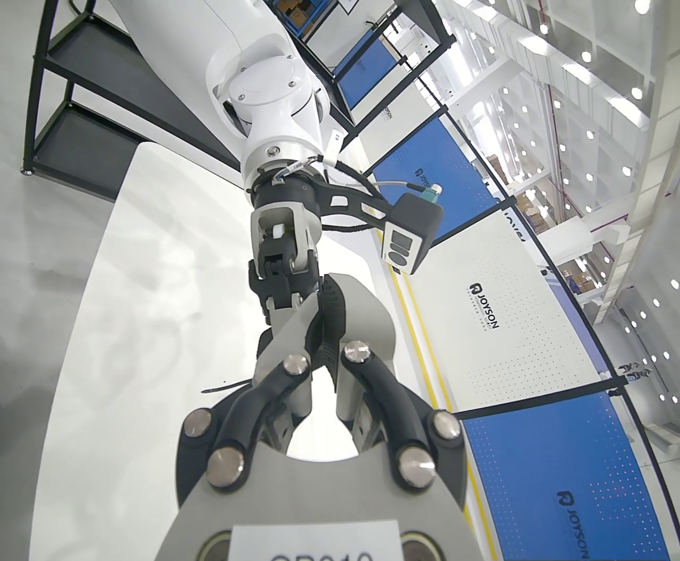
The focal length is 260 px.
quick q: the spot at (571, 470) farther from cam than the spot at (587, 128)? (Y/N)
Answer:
N
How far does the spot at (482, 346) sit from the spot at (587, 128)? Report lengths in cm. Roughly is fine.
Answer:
334
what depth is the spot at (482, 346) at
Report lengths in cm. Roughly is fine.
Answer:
121
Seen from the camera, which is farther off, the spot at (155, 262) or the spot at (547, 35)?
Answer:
spot at (547, 35)
